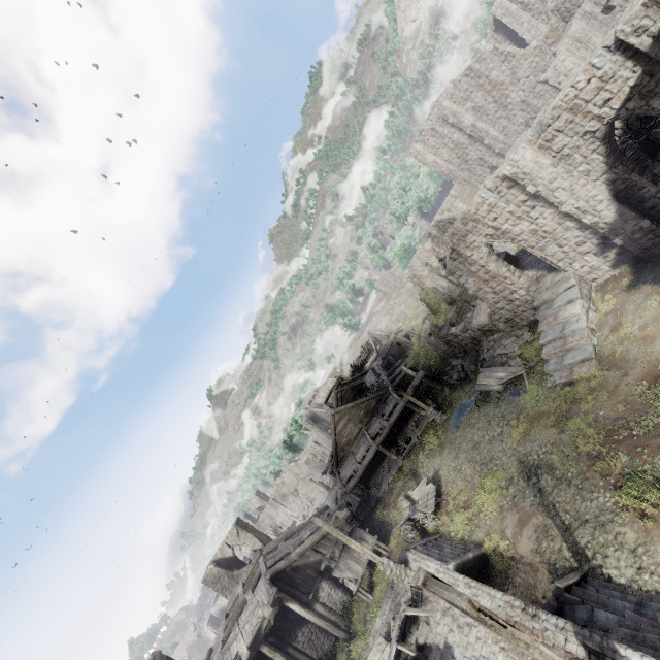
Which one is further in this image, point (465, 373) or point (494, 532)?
point (465, 373)

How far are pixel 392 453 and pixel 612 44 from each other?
25.1m

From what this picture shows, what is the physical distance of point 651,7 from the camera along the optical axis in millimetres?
9172

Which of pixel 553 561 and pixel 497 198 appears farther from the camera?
pixel 497 198

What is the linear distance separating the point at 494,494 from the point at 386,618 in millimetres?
6834

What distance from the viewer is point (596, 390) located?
1365cm

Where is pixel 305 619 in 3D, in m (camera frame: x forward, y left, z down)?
(20.59, 1.51, 18.05)

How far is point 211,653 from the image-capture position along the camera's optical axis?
23516 millimetres

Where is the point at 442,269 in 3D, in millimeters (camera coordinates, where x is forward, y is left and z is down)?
(29234, -10004, -5344)

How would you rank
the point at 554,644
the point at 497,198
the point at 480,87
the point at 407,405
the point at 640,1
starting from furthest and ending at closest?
the point at 480,87 > the point at 407,405 > the point at 497,198 > the point at 640,1 > the point at 554,644

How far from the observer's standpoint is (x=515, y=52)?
26234 mm

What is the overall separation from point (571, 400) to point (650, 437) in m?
3.69

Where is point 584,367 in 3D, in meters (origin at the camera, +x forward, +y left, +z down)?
(14.65, -11.28, 1.67)

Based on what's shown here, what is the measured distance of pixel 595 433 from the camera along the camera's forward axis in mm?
12297

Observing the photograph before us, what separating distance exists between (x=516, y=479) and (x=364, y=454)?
1402cm

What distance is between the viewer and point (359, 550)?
1498cm

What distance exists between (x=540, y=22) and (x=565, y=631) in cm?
4478

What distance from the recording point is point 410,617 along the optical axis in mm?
13250

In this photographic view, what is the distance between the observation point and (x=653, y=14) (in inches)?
364

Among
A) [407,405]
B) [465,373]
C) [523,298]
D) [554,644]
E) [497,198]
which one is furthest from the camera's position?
[407,405]

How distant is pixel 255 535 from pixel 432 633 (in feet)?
111

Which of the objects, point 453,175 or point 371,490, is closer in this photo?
point 371,490

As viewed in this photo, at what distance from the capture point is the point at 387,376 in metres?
33.5
